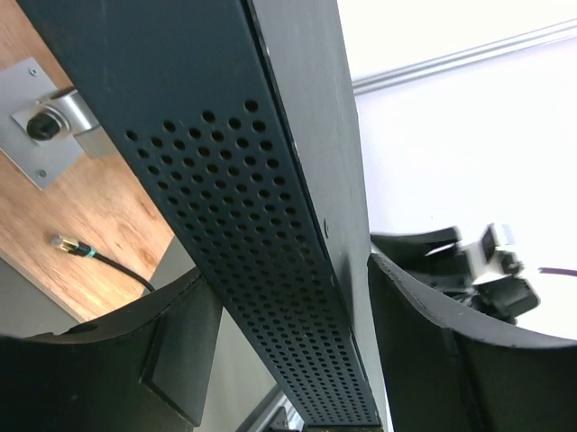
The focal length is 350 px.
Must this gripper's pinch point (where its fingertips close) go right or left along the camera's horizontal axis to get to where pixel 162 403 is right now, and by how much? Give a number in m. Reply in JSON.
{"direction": "left", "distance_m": 0.032}

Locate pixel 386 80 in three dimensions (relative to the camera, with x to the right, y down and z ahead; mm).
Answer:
(241, -353, 907)

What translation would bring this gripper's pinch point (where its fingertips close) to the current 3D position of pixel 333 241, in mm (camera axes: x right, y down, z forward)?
(12, -11, -35)

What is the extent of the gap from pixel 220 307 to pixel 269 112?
88mm

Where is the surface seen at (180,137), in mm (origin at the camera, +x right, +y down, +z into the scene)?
(-26, -18, 81)

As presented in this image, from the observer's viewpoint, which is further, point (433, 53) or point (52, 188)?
point (433, 53)

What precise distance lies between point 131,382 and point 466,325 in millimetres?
70

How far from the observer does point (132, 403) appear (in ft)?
0.229

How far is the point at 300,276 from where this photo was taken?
0.364 feet

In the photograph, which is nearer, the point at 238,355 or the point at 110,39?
the point at 110,39

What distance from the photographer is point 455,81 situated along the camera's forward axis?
0.869 m

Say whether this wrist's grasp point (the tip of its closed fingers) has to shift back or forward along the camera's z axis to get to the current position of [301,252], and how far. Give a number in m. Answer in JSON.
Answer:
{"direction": "back", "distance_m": 0.045}

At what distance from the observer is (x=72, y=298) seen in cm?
35.4

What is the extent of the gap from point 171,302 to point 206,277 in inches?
1.00

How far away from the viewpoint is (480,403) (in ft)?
0.197

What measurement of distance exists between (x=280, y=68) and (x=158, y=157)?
36 mm

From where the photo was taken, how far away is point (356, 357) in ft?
0.466

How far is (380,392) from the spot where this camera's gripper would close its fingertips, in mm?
94

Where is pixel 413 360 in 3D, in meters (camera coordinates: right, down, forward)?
(0.031, 0.037, 0.089)

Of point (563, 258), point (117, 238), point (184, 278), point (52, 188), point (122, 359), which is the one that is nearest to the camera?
point (122, 359)

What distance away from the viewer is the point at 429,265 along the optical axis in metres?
0.473

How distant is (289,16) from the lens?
95 millimetres

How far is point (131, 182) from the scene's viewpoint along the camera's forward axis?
1.501ft

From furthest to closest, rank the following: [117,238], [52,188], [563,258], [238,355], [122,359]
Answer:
[563,258]
[238,355]
[117,238]
[52,188]
[122,359]

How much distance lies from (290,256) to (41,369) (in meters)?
0.068

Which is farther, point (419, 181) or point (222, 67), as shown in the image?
point (419, 181)

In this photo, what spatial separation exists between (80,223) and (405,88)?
81.5 centimetres
